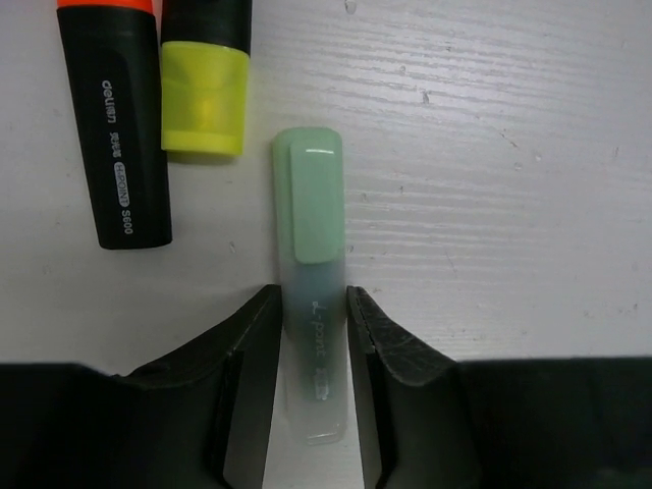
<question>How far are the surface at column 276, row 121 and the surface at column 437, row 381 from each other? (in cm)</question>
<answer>12.3 centimeters</answer>
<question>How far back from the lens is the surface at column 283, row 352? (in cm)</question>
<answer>15.7 centimeters or so.</answer>
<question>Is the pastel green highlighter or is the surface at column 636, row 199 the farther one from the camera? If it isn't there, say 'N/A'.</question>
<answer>Looks like the surface at column 636, row 199.</answer>
